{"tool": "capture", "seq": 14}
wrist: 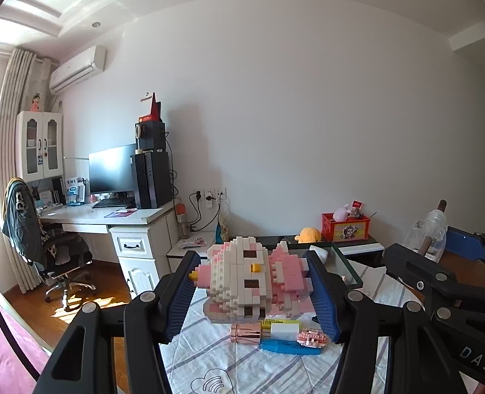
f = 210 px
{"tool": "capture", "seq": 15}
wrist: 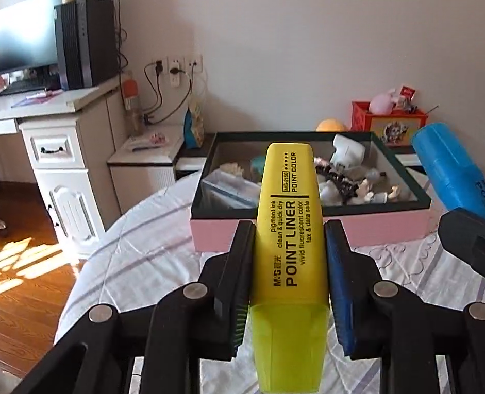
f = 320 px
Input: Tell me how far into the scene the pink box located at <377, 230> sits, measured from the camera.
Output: 0.34 m
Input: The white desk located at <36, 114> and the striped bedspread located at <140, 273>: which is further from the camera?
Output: the white desk
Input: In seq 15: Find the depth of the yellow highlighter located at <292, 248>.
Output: 0.10 m
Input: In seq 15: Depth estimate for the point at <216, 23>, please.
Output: 1.28 m
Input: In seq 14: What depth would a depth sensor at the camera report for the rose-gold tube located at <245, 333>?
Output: 0.30 m
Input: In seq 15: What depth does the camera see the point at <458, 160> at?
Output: 0.11 m
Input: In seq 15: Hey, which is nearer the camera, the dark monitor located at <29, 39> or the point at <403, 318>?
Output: the point at <403, 318>
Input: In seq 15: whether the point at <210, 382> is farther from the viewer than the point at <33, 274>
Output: no
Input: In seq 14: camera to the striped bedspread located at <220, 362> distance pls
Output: 0.26 m
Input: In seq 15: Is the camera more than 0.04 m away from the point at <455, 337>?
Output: yes
